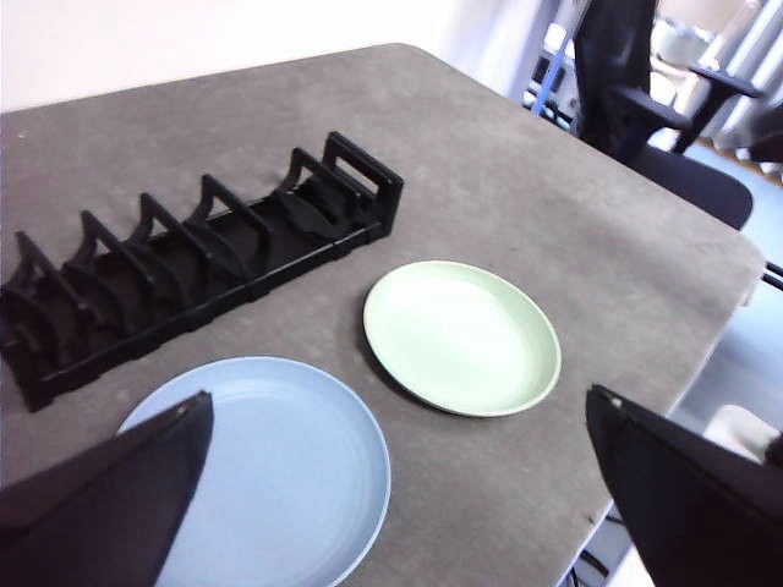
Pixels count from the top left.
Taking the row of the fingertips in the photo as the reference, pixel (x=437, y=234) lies above it.
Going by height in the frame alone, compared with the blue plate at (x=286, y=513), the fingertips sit higher.
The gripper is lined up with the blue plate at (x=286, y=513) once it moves 8.3 centimeters to the left and 21.9 centimeters down.
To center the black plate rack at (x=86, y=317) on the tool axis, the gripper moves 23.7 centimeters to the left and 9.2 centimeters down.
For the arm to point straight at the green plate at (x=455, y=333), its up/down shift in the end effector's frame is 16.8 centimeters down.
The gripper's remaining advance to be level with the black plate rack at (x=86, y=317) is 27.3 centimeters.
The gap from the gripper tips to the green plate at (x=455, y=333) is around 44.8 centimeters.
